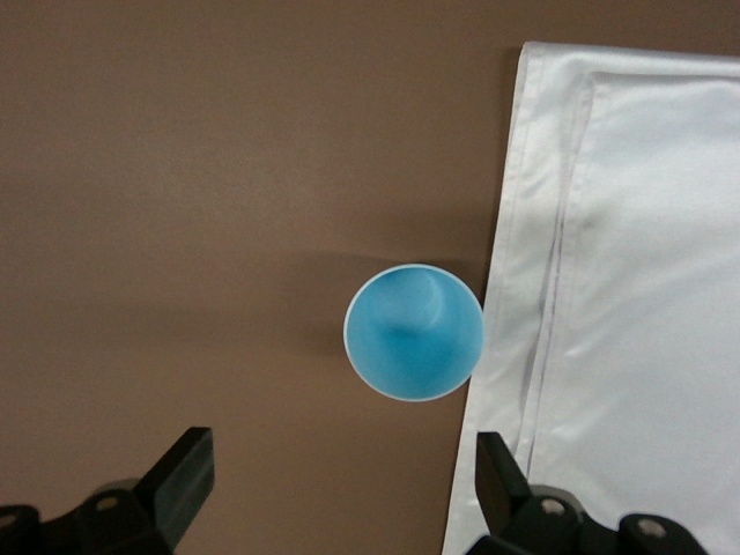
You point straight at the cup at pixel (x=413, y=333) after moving 39 millimeters right and 11 millimeters up.
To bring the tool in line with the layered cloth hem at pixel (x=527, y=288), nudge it right.
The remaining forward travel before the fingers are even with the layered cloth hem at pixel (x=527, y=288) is 157 millimeters.
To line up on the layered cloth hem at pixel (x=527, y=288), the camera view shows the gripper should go up.
